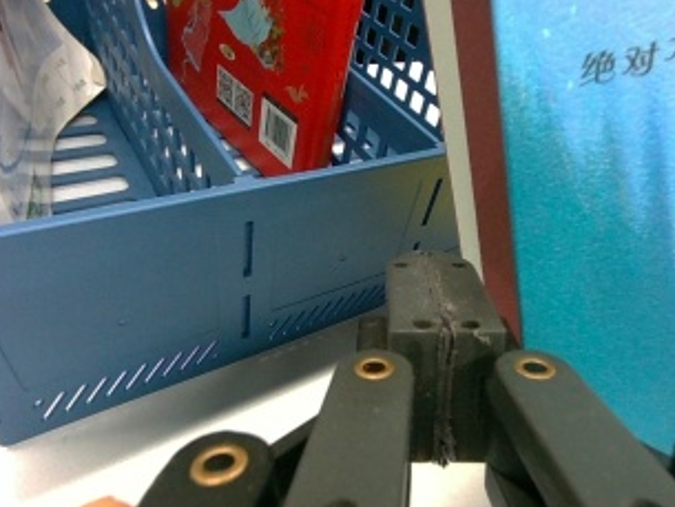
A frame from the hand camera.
pixel column 16, row 122 range from camera (mm): 220
pixel column 605, row 238 range from camera (mm): 111
pixel column 662, row 193 range from camera (mm): 105
pixel column 14, row 268 range from camera (mm): 131
